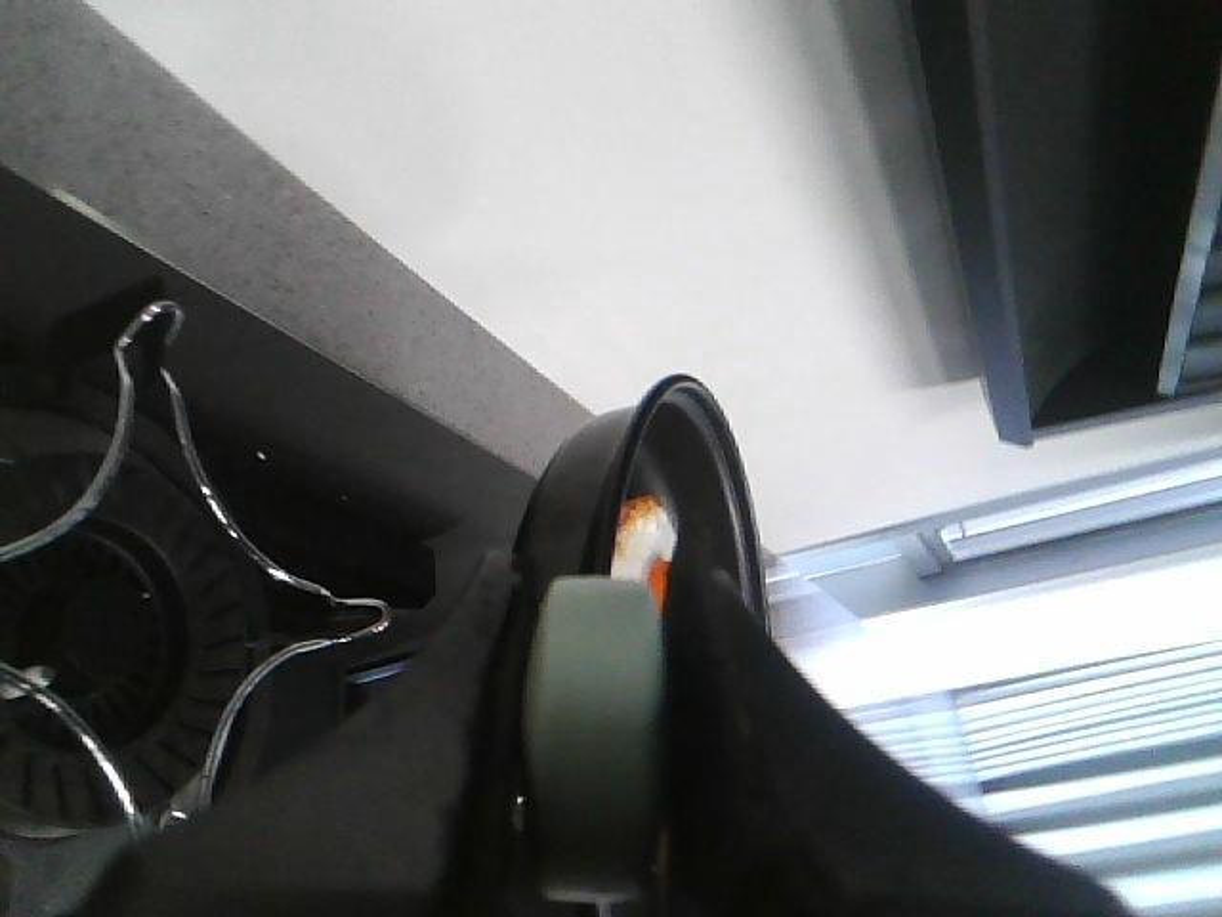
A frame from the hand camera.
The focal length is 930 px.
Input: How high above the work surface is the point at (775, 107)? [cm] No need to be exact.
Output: 24
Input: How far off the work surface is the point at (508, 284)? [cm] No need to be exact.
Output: 4
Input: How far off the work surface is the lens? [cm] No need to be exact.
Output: 29
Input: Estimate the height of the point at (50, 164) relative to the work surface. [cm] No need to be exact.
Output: 0
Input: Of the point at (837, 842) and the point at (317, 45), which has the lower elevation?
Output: point at (317, 45)
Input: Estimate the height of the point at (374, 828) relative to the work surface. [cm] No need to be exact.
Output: 24
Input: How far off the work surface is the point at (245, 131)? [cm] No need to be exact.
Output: 0
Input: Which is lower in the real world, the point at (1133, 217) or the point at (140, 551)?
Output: point at (140, 551)
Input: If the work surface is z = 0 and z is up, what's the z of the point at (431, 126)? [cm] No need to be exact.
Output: 8
